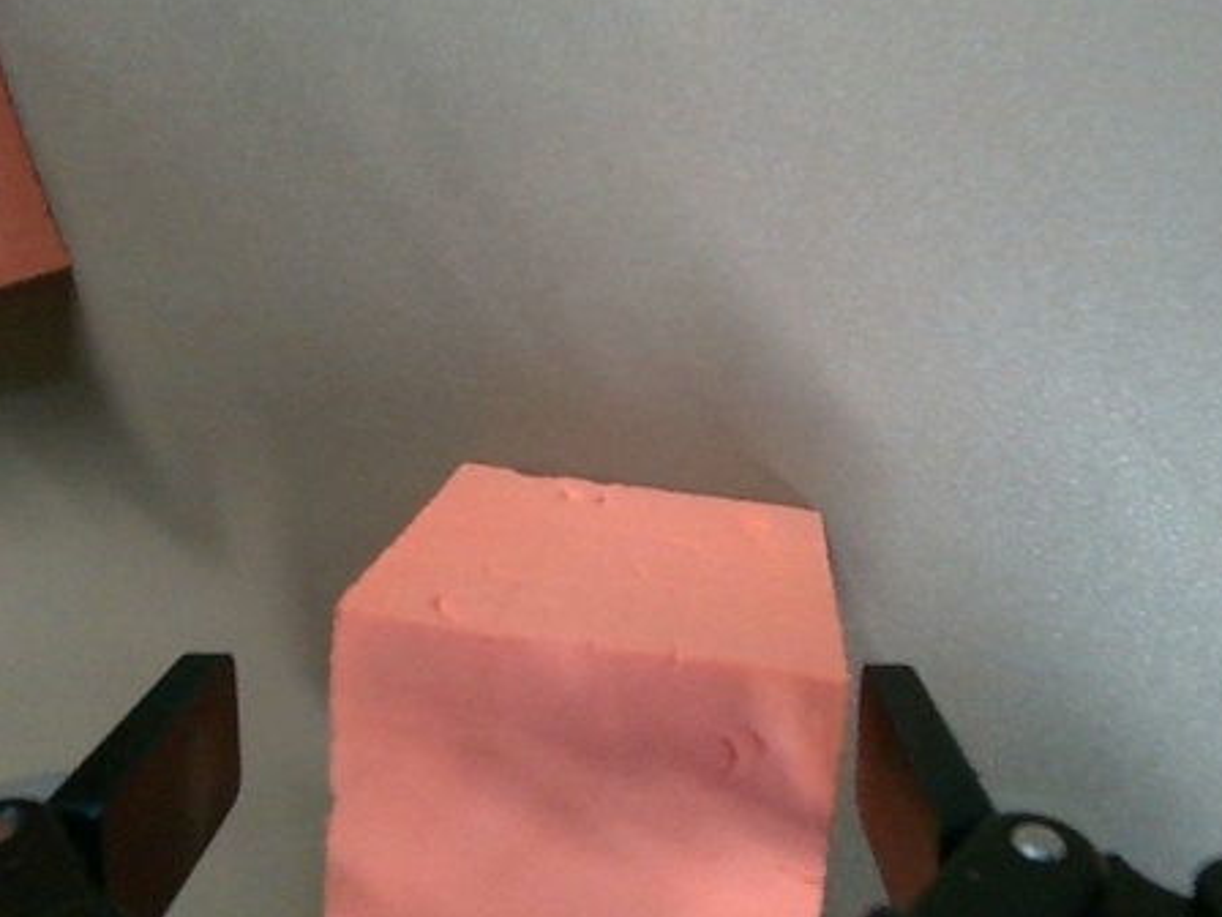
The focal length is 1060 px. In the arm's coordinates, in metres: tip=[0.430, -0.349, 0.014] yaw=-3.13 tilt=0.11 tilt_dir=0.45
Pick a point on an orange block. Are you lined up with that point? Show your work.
Orange block: at (585, 716)
Where the gripper would land: (550, 717)
Error right in the picture: about 0.011 m
Error up in the picture: about 0.021 m
Picture right, in the arm's axes = (cos(yaw), sin(yaw)) = (cos(-3.13), sin(-3.13)) = (-1.000, -0.012)
Picture up, in the arm's axes = (-sin(yaw), cos(yaw)) = (0.012, -1.000)
Move = error right * picture right + error up * picture up = 0.011 * (-1.000, -0.012) + 0.021 * (0.012, -1.000) = (-0.011, -0.021) m
New position = tip + move = (0.430, -0.349) + (-0.011, -0.021) = (0.419, -0.370) m
Distance to move = sqrt((-0.011)^2 + (-0.021)^2) = 0.024 m
Lined up (within 0.02 m)? 0.024 >= 0.02, so no
